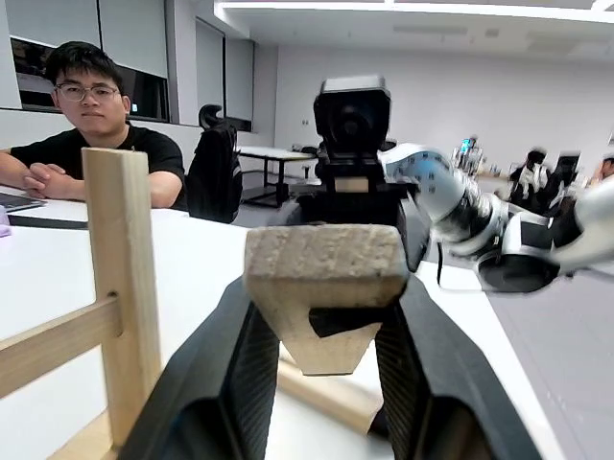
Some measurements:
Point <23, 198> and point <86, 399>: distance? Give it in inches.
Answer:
32.1 inches
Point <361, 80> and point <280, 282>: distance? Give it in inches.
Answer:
5.6 inches
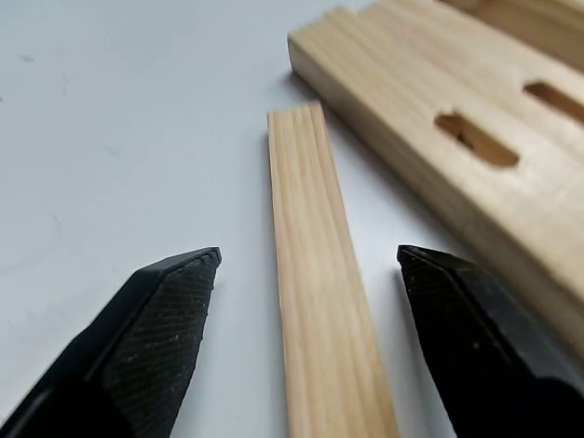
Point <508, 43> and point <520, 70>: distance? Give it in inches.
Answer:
0.8 inches
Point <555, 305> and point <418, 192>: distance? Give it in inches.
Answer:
2.1 inches
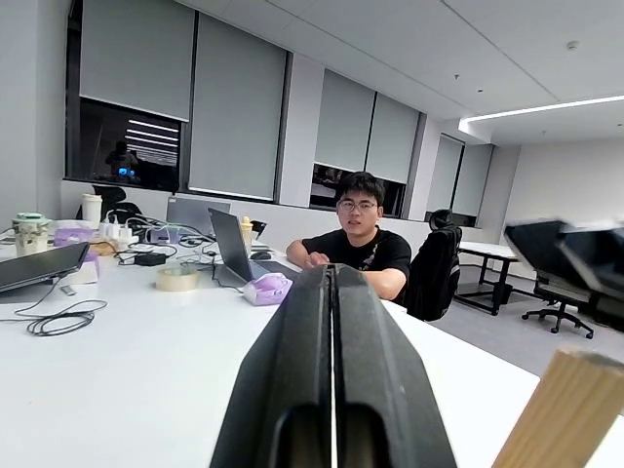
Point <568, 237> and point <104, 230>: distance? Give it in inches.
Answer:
59.6 inches
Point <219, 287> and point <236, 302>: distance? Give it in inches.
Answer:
5.7 inches
